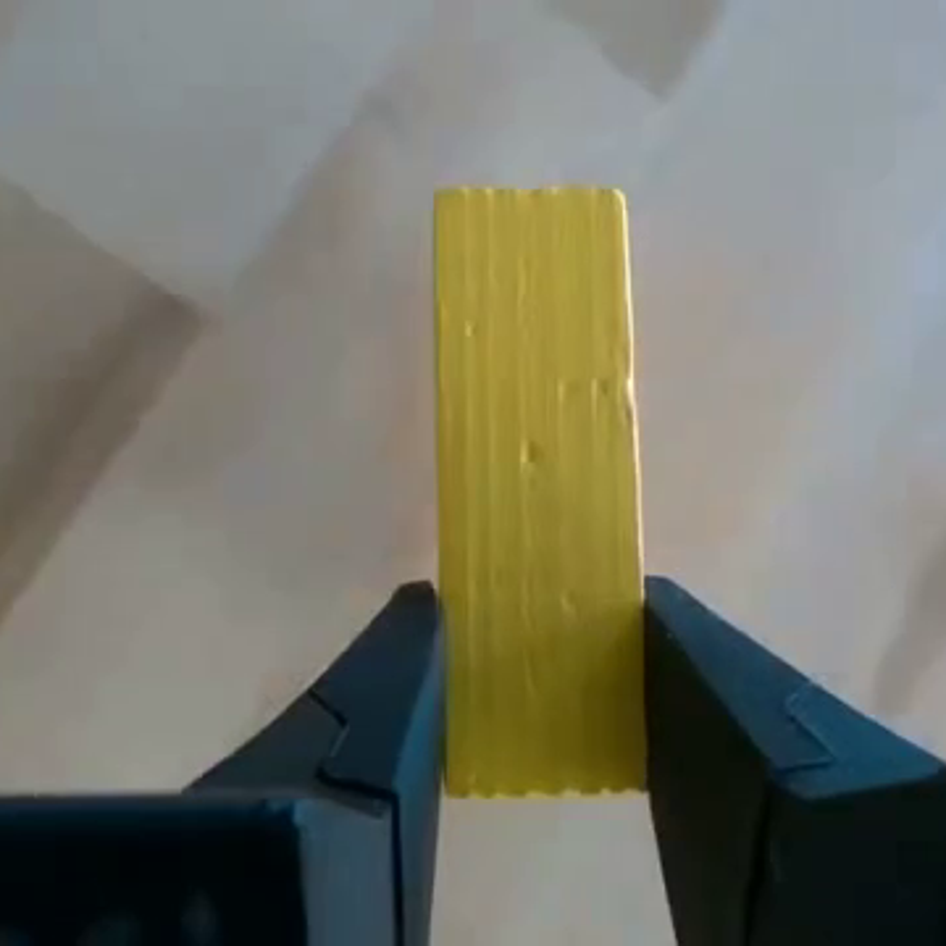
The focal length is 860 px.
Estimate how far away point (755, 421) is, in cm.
13.0
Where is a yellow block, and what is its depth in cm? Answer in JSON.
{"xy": [542, 568], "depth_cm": 9.1}
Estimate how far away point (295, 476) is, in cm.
11.8
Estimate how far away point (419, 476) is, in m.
0.121
